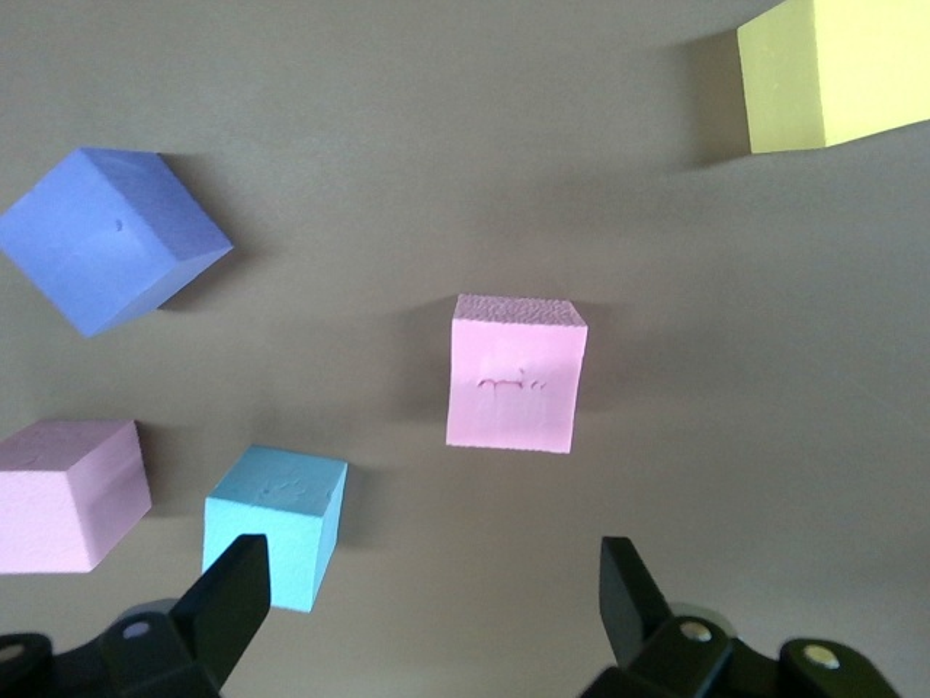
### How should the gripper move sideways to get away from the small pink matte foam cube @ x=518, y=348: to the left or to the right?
Left.

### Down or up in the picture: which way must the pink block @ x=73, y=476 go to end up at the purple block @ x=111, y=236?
Up.

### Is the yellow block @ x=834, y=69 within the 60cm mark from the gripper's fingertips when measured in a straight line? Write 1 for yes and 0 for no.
1

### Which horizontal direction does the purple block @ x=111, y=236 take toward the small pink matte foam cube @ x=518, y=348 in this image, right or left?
Right.

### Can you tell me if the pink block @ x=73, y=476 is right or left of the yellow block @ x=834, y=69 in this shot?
Left.

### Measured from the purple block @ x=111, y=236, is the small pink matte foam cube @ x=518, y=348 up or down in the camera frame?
Down.

